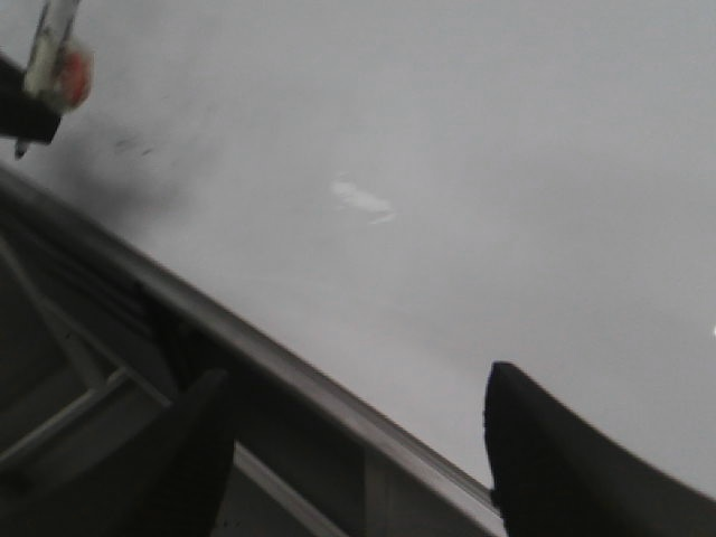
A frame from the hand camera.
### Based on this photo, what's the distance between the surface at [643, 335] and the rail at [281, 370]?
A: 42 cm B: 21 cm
B

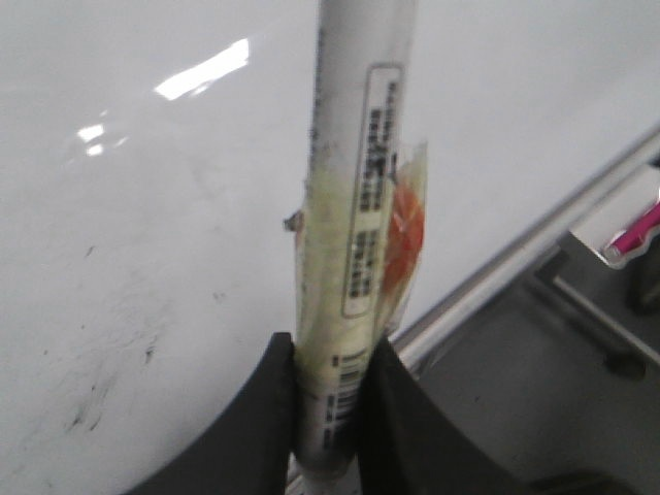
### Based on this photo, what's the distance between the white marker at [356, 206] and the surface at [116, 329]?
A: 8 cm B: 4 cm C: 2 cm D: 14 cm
D

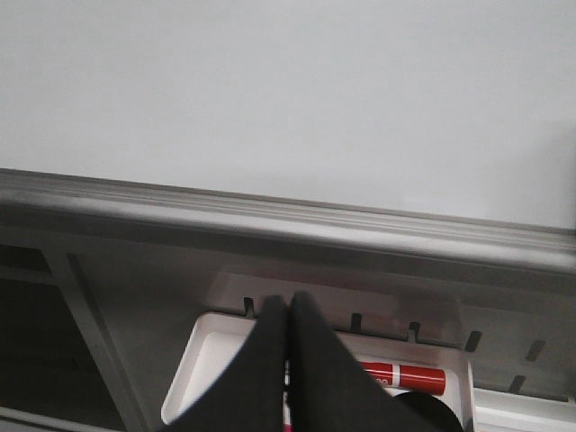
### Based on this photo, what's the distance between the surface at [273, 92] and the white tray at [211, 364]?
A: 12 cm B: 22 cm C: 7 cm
B

